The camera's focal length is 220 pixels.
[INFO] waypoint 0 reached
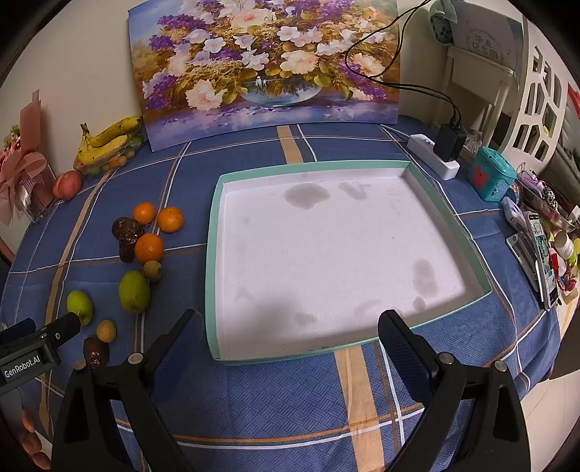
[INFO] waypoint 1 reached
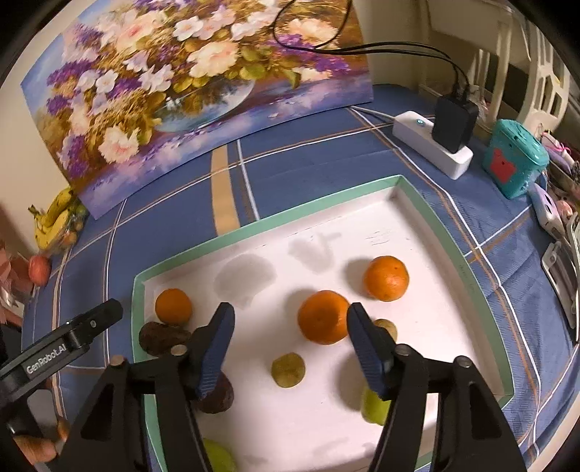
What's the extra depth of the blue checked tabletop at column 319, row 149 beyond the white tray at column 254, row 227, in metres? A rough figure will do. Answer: 0.07 m
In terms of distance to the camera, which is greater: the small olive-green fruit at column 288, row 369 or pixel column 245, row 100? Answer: pixel column 245, row 100
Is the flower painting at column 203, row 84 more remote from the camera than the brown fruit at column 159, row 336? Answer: yes
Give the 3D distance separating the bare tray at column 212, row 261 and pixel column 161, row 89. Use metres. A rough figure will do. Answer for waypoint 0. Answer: 0.42 m
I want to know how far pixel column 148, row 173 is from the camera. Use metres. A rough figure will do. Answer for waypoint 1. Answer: 0.32 m
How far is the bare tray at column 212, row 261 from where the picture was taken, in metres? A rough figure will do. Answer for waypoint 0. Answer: 0.21 m
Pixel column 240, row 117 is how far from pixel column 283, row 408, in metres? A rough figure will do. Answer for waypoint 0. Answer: 0.50 m
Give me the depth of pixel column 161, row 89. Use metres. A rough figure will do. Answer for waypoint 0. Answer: 0.32 m
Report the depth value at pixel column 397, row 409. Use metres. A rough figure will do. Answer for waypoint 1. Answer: 0.04 m
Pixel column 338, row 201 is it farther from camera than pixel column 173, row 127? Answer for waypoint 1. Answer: no
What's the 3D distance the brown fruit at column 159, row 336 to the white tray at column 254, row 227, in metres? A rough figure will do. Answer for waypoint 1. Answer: 0.13 m
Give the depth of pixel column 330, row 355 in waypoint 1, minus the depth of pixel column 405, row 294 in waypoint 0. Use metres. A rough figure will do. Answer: -0.05 m
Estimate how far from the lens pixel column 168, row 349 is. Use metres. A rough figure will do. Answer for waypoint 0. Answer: 0.07 m
